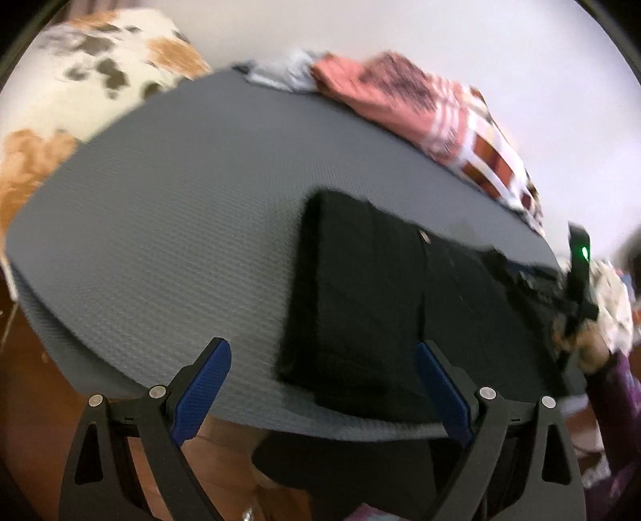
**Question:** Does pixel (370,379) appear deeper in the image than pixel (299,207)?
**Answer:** no

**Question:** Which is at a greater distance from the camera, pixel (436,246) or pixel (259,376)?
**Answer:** pixel (436,246)

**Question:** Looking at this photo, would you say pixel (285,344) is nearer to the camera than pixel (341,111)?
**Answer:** yes

